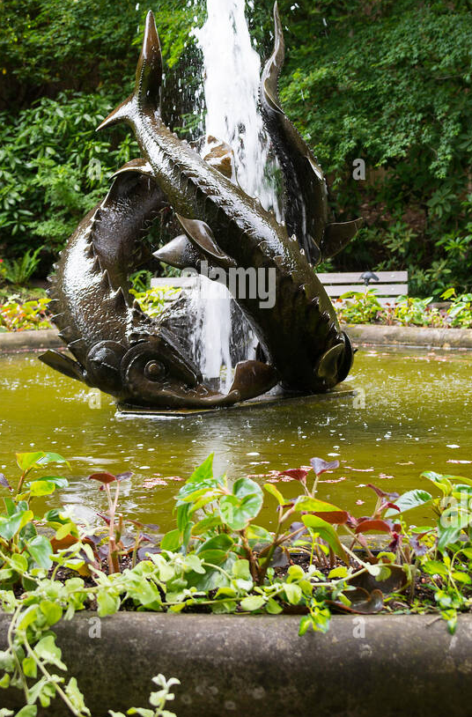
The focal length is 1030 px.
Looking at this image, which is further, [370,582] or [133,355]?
[133,355]

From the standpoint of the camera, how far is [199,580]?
234 centimetres

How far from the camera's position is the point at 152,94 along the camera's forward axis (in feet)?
19.8

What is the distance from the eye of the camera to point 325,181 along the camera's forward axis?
21.7 ft

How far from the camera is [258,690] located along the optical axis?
2.12 m

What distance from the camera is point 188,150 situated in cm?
568

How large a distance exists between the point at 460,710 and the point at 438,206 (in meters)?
12.1

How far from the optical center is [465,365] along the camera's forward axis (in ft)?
25.9

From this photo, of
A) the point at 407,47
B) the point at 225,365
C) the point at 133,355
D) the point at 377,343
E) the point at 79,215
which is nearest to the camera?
the point at 133,355

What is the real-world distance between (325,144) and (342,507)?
10645mm

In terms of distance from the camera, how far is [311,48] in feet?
47.3

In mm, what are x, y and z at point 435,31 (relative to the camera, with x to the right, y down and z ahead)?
(2498, -4099, 12785)

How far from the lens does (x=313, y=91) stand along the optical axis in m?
14.0

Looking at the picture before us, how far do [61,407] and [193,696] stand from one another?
443 cm

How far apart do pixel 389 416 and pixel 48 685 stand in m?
3.89

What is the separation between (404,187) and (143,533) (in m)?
12.5

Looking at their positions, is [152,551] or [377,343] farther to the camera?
[377,343]

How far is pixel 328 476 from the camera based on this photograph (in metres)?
4.26

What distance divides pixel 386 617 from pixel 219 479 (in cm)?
67

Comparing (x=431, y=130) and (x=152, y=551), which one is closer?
(x=152, y=551)

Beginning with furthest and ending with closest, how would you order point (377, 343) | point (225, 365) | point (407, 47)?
point (407, 47)
point (377, 343)
point (225, 365)

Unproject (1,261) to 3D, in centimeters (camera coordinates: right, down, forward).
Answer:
(-356, -148, 1553)

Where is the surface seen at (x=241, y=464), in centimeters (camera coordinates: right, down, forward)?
(2, 47, 455)
